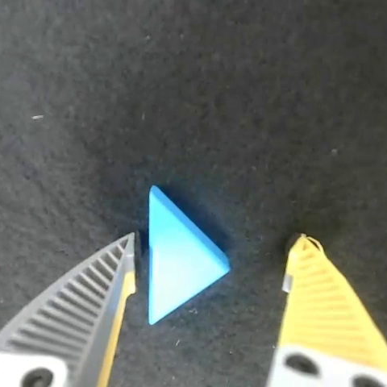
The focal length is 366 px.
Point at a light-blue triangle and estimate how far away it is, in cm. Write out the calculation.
Position in the image: (177, 258)
Edges: (148, 254), (226, 254)
Apparent span = 226 - 148 = 78 px
Actual span ~ 2.4 cm
Distance = focal length * actual span / apparent span = 366 * 2.4 / 78 = 11.3 cm
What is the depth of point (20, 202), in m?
0.113
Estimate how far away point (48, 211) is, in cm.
11.3
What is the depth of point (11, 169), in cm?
10.9
